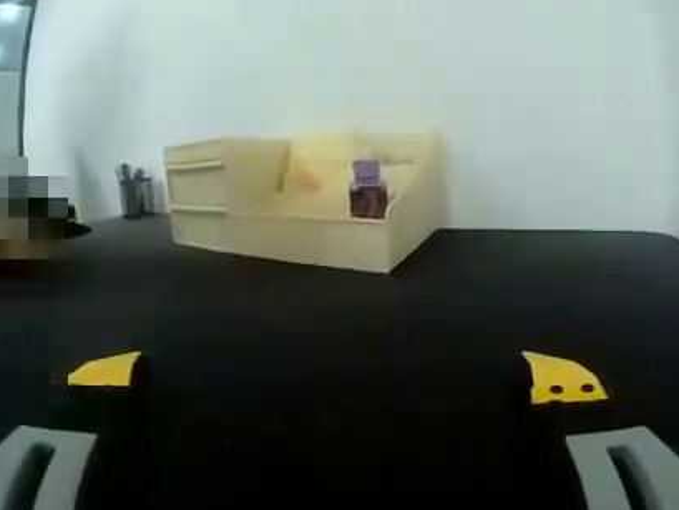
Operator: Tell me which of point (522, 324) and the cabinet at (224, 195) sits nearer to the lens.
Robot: point (522, 324)
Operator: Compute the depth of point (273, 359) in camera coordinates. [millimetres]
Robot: 204 mm
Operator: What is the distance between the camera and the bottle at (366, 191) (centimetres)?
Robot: 35.2 cm
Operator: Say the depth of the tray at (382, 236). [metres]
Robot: 0.331 m
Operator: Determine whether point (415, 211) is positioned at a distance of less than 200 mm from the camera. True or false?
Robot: false
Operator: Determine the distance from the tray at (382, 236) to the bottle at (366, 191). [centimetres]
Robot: 5.3 cm
